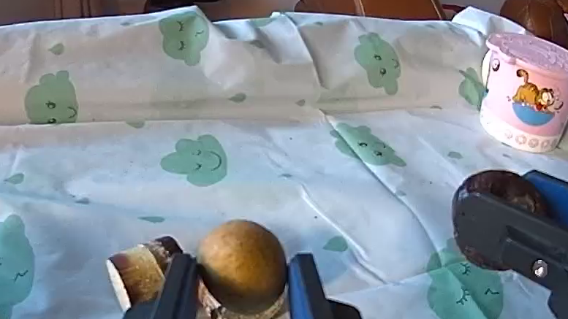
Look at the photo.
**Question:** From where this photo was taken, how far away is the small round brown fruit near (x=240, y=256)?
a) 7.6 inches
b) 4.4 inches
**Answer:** b

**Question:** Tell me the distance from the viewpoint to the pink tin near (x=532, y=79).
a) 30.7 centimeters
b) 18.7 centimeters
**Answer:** a

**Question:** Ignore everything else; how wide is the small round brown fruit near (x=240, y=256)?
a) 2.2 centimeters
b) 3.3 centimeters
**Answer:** a

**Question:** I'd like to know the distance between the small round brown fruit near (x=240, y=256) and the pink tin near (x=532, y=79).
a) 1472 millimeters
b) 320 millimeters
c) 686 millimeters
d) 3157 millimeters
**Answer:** b

